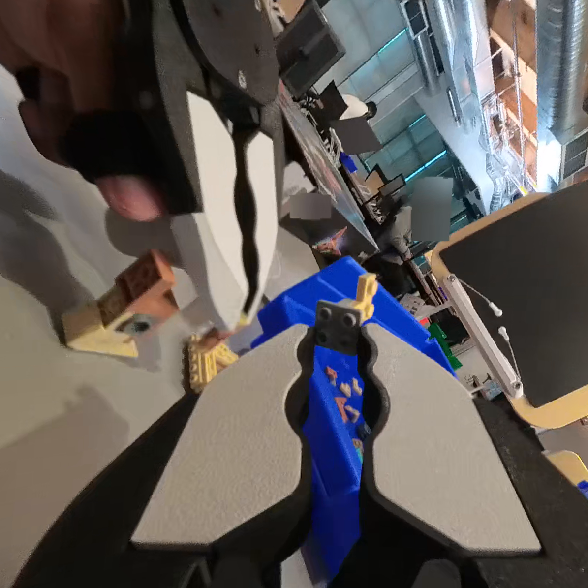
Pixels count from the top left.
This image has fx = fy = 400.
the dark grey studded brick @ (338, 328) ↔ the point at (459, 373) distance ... 405 centimeters
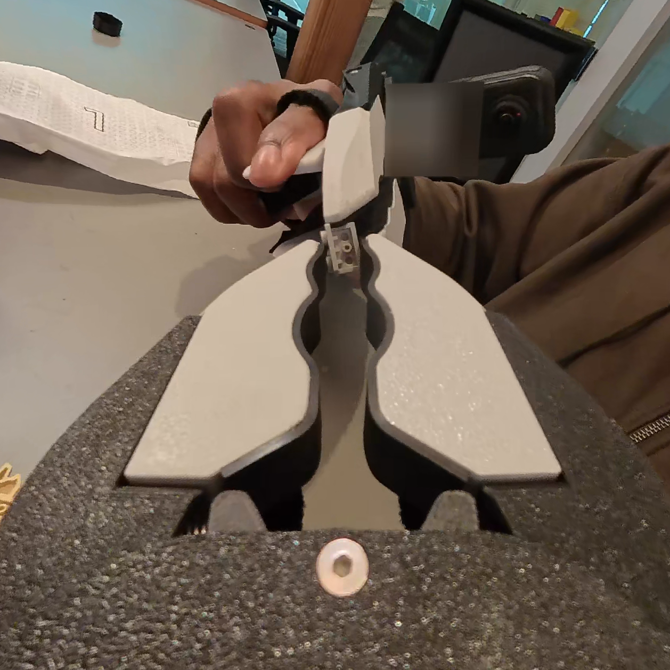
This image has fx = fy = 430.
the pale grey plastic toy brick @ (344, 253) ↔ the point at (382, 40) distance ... 164 centimeters
